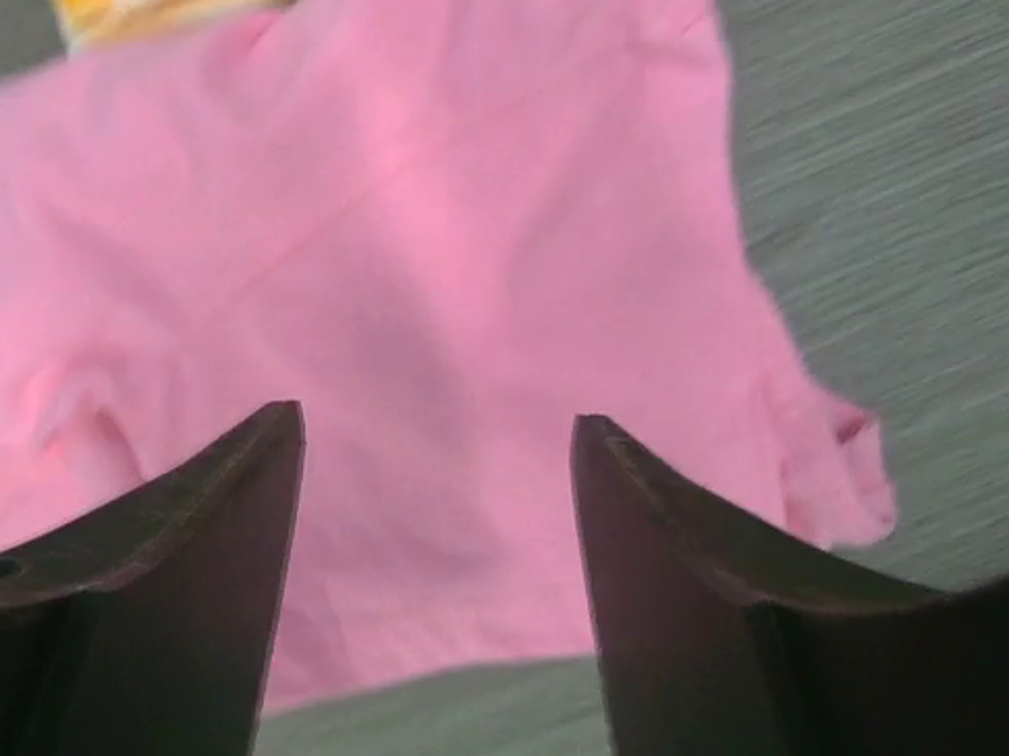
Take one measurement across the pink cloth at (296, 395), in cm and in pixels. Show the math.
Real span ~ 21.6 cm
Opposite edges: (182, 35), (387, 680)
Span in the image = sqrt((387 - 182)**2 + (680 - 35)**2) = 677 px
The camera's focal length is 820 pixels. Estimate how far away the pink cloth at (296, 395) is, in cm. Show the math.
Distance = focal length * real span / span in the image = 820 * 21.6 / 677 = 26.2 cm
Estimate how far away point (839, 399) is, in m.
0.25
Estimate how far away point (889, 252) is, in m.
0.25
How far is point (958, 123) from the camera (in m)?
0.24
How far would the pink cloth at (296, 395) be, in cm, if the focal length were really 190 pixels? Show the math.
Distance = focal length * real span / span in the image = 190 * 21.6 / 677 = 6.1 cm
